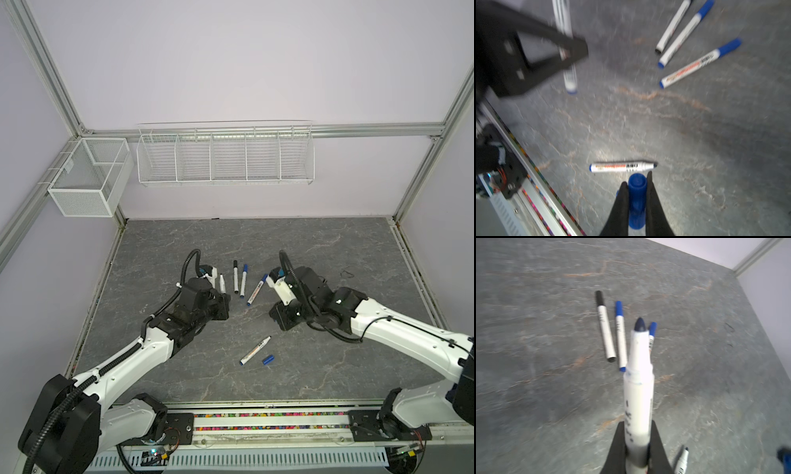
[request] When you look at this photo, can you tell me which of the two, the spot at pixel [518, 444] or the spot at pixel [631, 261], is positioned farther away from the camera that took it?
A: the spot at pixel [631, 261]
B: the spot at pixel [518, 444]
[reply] A
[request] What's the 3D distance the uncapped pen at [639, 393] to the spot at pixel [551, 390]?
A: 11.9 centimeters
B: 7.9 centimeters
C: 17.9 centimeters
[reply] C
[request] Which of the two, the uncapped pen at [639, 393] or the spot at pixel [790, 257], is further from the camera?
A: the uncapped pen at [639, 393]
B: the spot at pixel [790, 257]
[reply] B
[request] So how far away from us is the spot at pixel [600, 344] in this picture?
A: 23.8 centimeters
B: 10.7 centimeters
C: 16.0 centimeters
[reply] A
